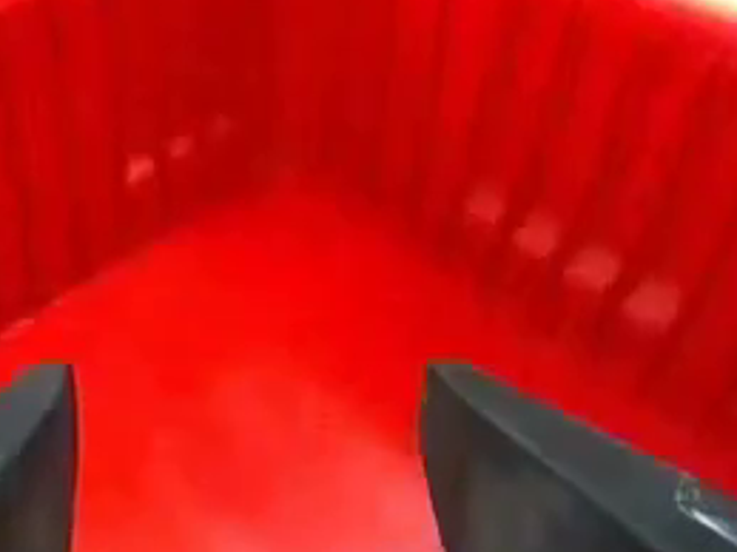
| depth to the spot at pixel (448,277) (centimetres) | 52 |
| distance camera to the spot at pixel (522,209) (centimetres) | 49 |
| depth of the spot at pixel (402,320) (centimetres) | 49 |
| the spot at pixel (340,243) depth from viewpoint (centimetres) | 53 |
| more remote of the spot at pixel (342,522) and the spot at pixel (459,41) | spot at pixel (459,41) |
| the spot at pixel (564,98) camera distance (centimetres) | 45 |
